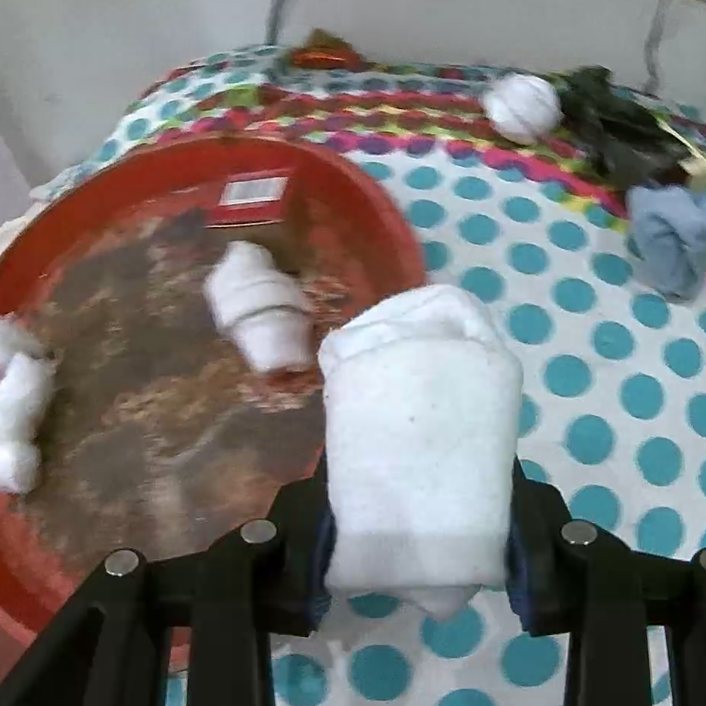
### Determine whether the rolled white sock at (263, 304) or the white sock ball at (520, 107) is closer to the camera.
the rolled white sock

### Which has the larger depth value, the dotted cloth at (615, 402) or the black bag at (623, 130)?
the black bag

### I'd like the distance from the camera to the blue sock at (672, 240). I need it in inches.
8.3 in

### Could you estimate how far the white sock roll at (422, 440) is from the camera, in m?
0.085 m

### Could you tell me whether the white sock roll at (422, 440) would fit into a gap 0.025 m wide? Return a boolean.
false

